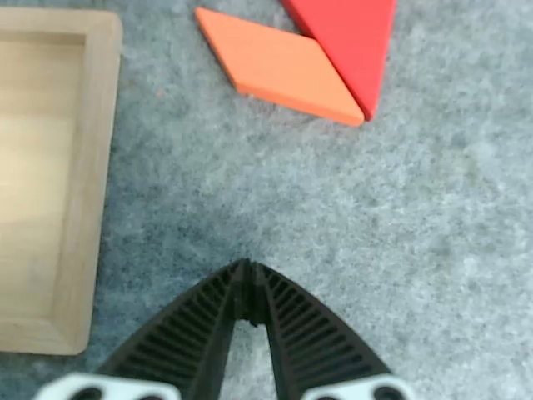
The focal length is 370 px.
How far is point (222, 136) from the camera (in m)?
0.142
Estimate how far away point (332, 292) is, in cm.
13.5
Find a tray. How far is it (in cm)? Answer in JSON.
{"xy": [60, 54], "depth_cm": 14.2}
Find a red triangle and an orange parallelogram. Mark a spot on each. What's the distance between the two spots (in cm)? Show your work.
Red triangle: at (352, 29), depth ≈ 14.1 cm
Orange parallelogram: at (276, 66), depth ≈ 13.7 cm
Gap in the image plane ≈ 3.2 cm
Depth gap = 14.1 − 13.7 = 0.4 cm
Distance = √(gap in the image plane² + depth gap²) = √(3.2² + 0.4²) = 3.2 cm
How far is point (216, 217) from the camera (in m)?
0.138
